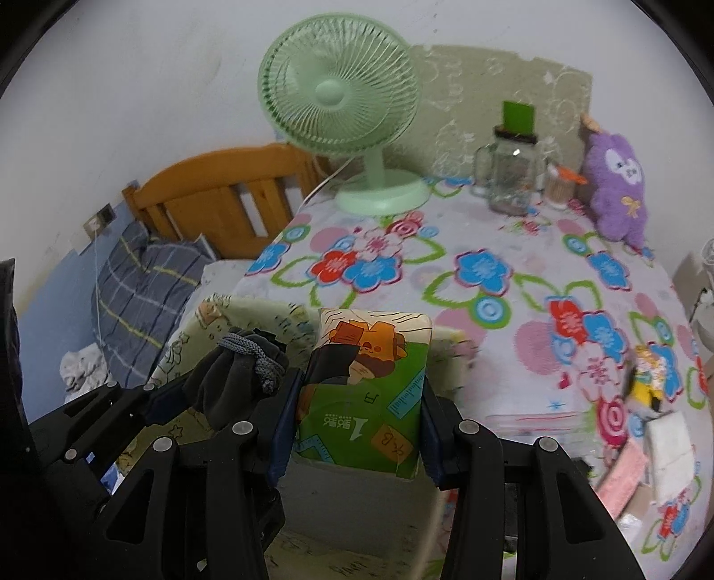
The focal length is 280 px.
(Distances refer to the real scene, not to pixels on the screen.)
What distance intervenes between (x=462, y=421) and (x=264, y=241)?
808 millimetres

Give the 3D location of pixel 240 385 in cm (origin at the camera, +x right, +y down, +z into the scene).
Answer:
(-5.5, 3.9, 12.1)

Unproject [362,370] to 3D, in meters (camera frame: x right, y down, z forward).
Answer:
(0.003, 0.024, 0.102)

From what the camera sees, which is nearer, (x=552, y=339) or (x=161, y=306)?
(x=552, y=339)

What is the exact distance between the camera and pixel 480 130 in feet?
1.343

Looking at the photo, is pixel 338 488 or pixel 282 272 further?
pixel 282 272

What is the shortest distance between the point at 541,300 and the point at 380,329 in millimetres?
252

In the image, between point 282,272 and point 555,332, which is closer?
point 555,332

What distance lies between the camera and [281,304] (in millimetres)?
184

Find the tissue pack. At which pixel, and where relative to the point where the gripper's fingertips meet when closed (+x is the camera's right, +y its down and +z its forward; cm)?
[364,402], offset (0.2, -0.2, -3.5)

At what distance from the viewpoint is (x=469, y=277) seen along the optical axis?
12.04 inches

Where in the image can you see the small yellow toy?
[645,379]

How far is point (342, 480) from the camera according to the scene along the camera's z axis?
0.575 ft

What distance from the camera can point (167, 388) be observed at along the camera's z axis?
11.5 centimetres

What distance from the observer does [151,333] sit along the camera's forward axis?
63.7 centimetres

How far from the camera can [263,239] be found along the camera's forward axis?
0.789 meters

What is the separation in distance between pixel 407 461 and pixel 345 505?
125 mm

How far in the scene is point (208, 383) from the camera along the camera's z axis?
121 millimetres

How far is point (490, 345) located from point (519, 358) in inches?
1.28
